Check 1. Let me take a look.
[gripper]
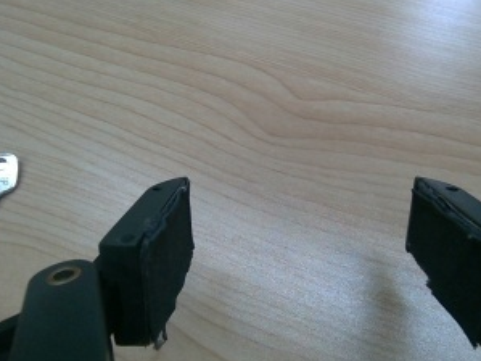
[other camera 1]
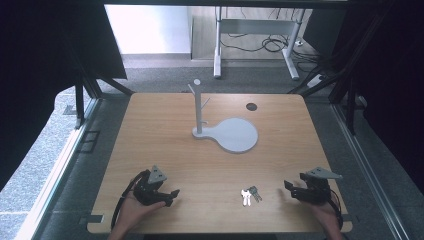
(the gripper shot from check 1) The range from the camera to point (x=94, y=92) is 0.18 metres.
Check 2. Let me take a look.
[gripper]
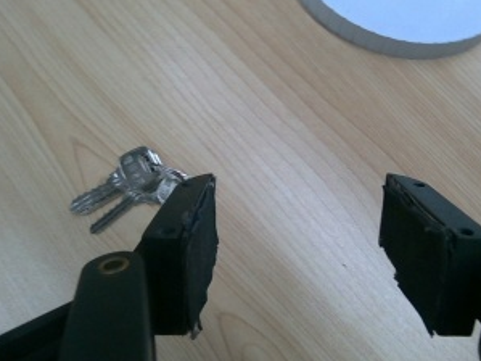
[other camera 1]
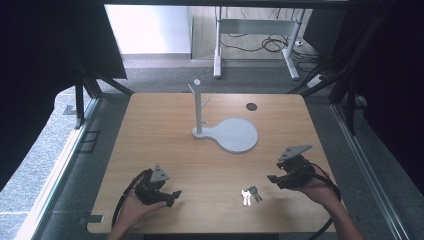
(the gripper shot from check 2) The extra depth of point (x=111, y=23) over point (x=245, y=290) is 0.05 metres.
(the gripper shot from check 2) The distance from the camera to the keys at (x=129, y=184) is 0.20 metres.
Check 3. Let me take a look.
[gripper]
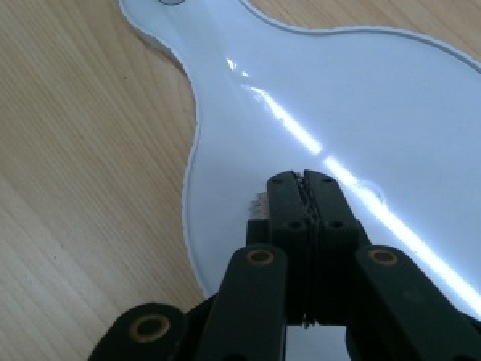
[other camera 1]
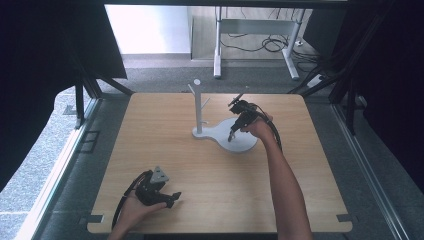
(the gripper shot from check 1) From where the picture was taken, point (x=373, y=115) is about 0.15 metres away.
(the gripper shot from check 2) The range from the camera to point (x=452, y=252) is 0.07 metres.
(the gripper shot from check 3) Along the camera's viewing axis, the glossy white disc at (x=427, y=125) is 0.16 metres out.
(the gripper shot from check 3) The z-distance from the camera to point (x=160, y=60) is 0.19 metres.
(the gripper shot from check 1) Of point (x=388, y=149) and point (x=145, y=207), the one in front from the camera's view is point (x=145, y=207).
